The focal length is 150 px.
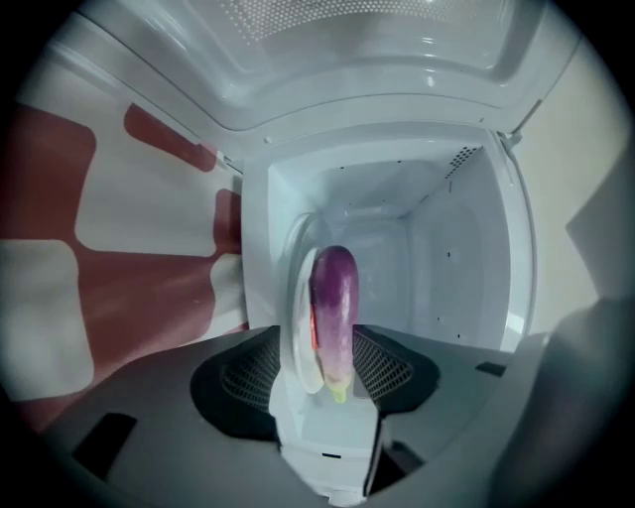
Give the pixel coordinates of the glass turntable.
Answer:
[297,297]

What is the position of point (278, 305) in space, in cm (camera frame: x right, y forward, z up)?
(-3.0, 10.9, -4.0)

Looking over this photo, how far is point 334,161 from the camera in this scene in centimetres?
10.8

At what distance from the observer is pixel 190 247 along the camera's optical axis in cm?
8.1

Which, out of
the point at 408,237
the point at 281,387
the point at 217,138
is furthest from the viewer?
the point at 408,237

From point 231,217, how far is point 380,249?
0.298 metres

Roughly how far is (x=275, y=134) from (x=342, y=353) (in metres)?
0.187

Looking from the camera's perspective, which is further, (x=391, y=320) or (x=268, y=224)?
(x=391, y=320)

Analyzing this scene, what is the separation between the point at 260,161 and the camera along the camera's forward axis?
0.103 meters

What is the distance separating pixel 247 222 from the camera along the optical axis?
108 mm

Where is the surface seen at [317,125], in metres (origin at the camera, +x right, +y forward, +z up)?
(0.000, 0.079, 0.082)

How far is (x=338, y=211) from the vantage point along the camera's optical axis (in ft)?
0.964

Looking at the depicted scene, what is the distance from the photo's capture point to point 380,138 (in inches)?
3.34

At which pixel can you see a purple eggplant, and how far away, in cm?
(333, 297), 12.1 cm

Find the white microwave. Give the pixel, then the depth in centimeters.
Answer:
(450,258), 16.8 centimeters

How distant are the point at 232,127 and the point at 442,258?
0.284 m

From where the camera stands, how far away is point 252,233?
4.23 inches

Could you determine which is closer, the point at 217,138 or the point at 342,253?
the point at 217,138

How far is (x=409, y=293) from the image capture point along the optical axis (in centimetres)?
30.5

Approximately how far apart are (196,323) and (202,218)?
0.240 ft
